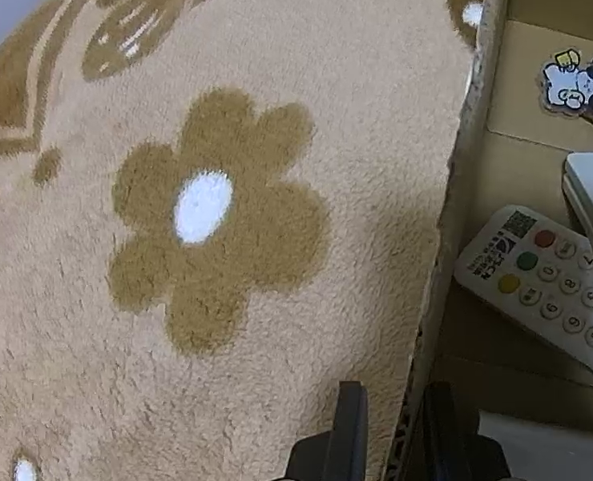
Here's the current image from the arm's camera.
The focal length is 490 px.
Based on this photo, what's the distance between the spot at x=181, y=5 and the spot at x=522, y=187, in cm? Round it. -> 23
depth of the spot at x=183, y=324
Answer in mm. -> 209
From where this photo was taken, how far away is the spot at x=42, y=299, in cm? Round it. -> 24
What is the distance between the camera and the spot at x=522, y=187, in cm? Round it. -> 19
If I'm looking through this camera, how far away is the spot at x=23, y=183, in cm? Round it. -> 27
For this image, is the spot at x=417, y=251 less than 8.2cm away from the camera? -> no
